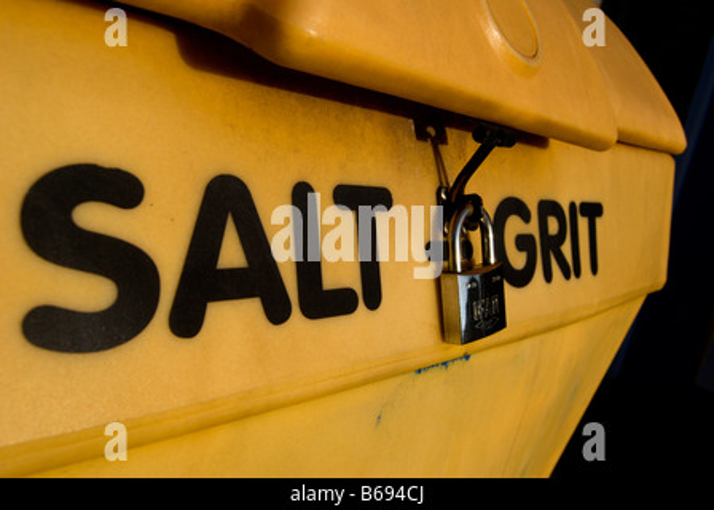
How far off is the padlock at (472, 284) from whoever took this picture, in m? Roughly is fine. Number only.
0.33
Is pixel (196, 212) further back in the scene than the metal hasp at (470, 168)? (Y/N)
N
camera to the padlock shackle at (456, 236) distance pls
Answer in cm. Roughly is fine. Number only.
34
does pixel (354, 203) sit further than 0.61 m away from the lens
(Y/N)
N
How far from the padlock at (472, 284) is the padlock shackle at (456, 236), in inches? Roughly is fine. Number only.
1
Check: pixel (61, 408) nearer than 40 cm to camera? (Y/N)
Y
